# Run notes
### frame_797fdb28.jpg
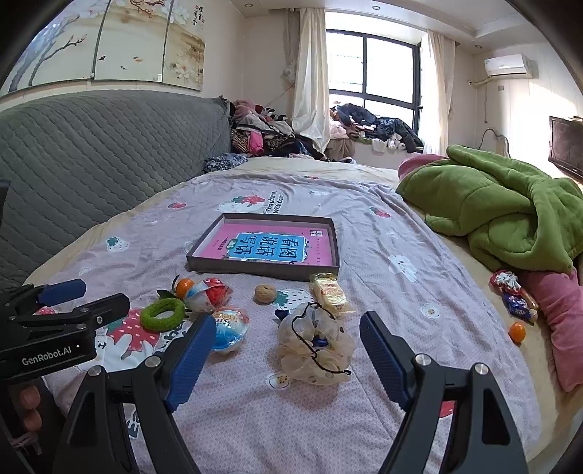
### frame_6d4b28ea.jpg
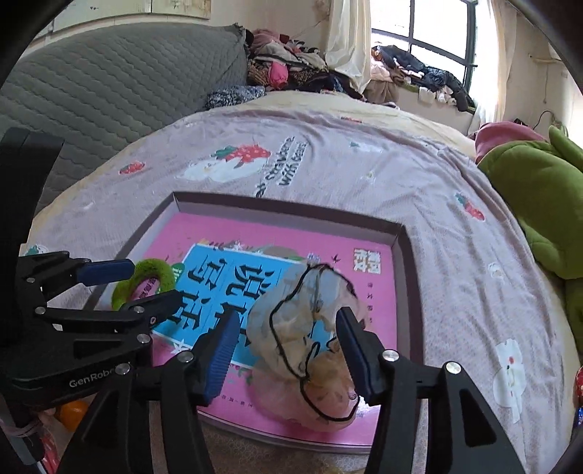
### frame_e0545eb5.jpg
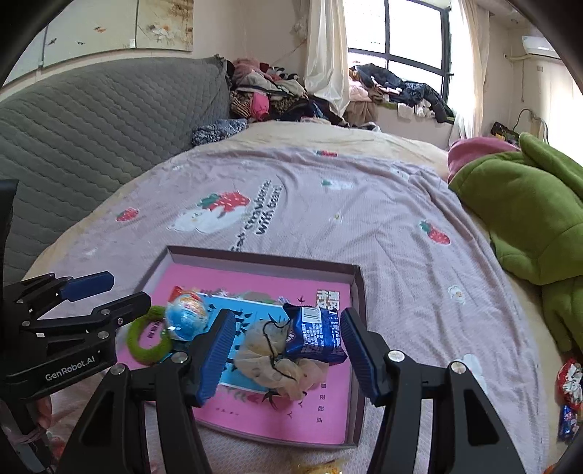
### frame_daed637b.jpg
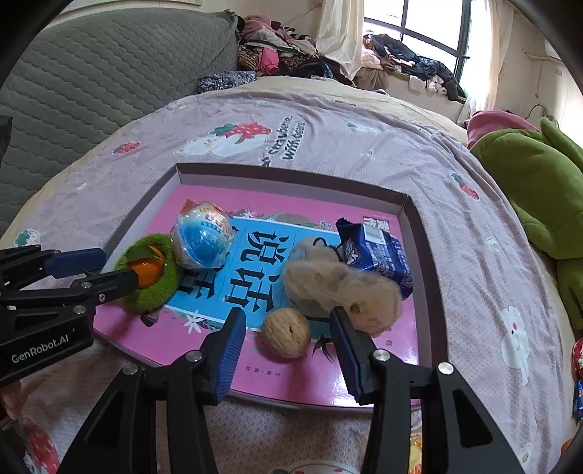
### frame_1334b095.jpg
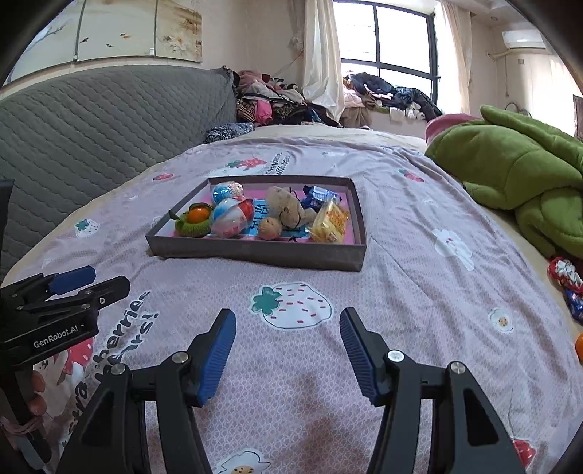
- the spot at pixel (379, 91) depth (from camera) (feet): 7
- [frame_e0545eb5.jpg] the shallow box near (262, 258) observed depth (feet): 1
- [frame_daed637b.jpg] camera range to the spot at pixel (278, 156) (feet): 1
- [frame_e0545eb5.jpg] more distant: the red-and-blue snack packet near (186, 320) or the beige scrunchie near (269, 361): red-and-blue snack packet
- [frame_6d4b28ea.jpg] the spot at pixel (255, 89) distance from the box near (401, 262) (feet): 4
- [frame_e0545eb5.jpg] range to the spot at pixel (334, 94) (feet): 6
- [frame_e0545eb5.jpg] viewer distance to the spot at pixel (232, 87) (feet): 4
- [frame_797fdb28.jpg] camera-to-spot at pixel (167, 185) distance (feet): 3
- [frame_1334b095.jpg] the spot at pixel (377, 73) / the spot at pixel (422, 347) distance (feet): 12
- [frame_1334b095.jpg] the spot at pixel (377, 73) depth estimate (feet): 7
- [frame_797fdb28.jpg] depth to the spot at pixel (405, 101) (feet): 8
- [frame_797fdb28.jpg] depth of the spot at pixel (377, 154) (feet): 8
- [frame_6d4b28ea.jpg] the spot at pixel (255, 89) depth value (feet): 3
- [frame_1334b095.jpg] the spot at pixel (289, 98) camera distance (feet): 6
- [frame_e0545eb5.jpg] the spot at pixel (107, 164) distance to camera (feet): 2
